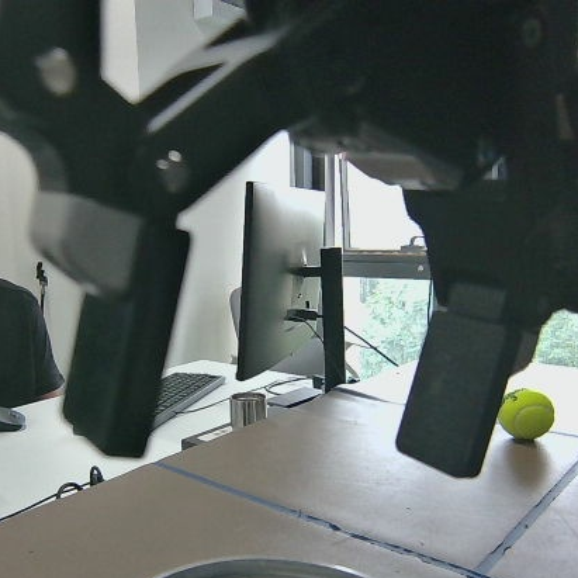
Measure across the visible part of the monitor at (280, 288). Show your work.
True size ~ 31.8 cm
Edge pixels: (275, 364), (287, 186)
Apparent size = sqrt((287 - 275)**2 + (364 - 186)**2) = 178 px
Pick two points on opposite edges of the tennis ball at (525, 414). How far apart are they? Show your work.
True size ~ 6.4 cm
Edge pixels: (525, 388), (525, 439)
Apparent size = 439 - 388 = 51 px
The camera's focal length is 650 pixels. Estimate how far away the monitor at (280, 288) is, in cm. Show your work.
Distance from the camera = focal length * true size / apparent size = 650 * 31.8 / 178 = 116.1 cm
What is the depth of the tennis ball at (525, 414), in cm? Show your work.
Distance from the camera = focal length * true size / apparent size = 650 * 6.4 / 51 = 81.6 cm
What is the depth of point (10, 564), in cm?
57.6
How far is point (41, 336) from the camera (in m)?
1.601
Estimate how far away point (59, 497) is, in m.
0.785
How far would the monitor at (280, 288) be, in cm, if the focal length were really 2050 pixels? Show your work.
Distance from the camera = focal length * true size / apparent size = 2050 * 31.8 / 178 = 366.2 cm
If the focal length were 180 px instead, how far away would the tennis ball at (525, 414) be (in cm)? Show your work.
Distance from the camera = focal length * true size / apparent size = 180 * 6.4 / 51 = 22.6 cm
